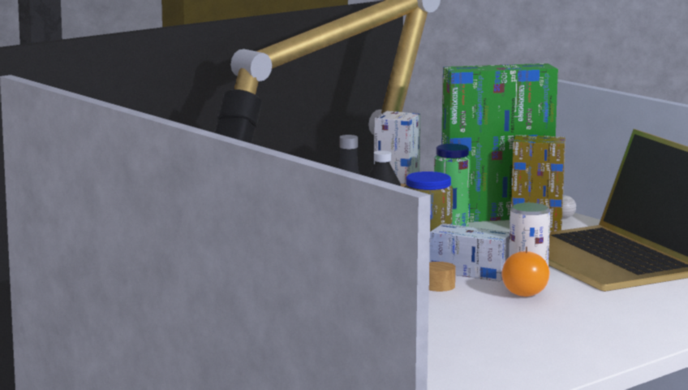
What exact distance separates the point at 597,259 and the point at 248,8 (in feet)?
7.03

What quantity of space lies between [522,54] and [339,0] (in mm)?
1412

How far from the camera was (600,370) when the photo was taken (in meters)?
2.40

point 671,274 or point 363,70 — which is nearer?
point 671,274

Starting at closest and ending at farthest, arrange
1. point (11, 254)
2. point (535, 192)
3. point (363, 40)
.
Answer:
point (11, 254), point (535, 192), point (363, 40)

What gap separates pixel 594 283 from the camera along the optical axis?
276.5 centimetres

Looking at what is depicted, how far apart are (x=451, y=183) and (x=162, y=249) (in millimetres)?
734

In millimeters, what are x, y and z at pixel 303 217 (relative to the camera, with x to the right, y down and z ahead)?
(-53, 29, 2221)

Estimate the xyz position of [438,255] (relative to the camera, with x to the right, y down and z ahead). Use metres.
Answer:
(0.159, 0.102, 2.834)

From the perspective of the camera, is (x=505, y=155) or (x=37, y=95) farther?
(x=505, y=155)

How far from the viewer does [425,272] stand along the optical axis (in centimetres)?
207.5

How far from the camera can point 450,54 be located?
20.549 feet

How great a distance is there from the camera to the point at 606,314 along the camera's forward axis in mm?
2635

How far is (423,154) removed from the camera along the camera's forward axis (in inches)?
250.61

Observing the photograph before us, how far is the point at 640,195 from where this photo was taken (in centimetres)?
301.3

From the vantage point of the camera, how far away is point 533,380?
2359 mm

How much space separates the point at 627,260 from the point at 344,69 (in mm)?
827

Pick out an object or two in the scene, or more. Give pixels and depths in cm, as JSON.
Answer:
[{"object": "cylinder", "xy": [441, 276], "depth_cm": 273.9}, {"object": "laptop", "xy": [634, 223], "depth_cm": 300.9}]
